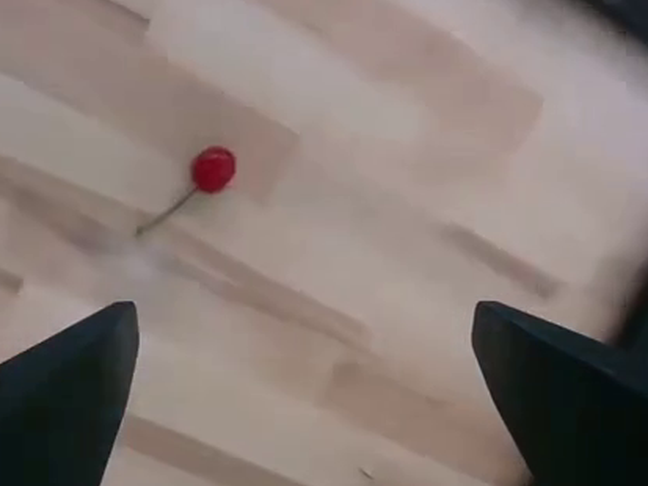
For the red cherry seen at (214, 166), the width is 1.0 inches.
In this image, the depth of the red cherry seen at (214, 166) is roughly 10.0 inches.
